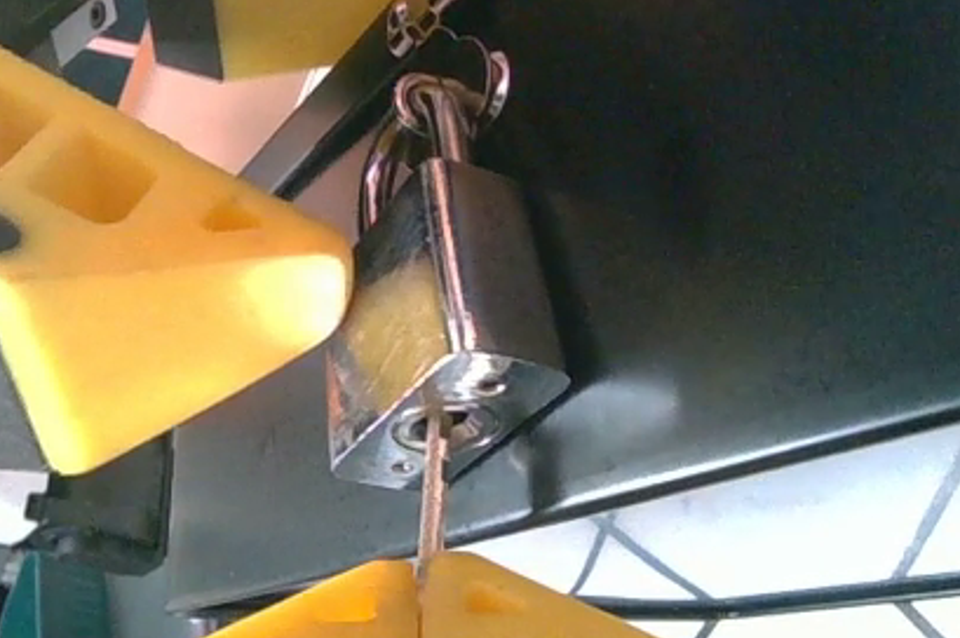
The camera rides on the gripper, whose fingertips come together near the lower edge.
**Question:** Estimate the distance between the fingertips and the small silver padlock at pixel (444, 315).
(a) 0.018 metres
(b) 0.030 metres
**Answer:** b

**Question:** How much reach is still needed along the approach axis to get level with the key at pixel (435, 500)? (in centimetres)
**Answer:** 0.8 centimetres

